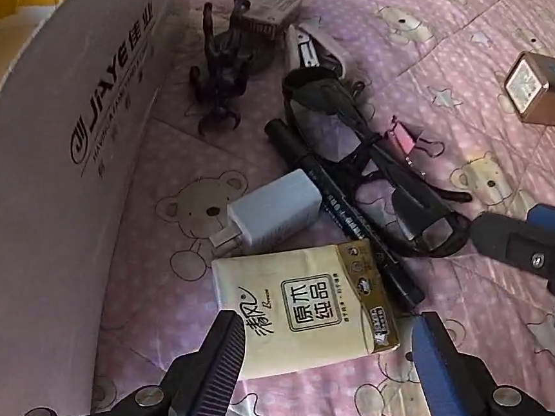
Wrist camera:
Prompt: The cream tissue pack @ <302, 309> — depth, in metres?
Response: 0.166 m

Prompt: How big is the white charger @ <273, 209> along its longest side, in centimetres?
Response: 6.0 cm

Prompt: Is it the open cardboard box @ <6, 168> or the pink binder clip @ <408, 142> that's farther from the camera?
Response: The pink binder clip

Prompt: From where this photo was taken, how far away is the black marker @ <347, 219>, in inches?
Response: 8.2 in

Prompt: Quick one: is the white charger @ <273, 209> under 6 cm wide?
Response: Yes

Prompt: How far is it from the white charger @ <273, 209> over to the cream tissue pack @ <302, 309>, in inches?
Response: 1.9 in

